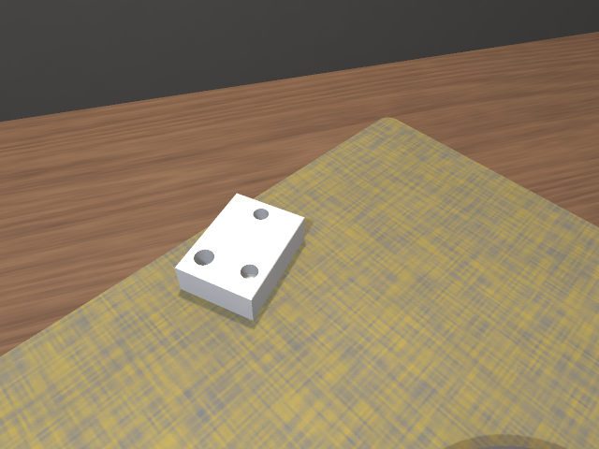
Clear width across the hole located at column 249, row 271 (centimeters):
1.2
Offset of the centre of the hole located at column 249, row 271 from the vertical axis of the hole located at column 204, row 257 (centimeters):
3.3
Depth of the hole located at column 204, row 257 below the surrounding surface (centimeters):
1.4
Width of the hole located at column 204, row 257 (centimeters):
1.4
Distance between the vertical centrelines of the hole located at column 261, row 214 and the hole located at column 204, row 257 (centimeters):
5.4
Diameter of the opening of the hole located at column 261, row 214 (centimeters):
1.1
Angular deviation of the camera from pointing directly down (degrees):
43
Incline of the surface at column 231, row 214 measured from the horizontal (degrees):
0
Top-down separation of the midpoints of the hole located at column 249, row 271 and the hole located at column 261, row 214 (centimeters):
5.2
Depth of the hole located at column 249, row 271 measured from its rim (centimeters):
1.1
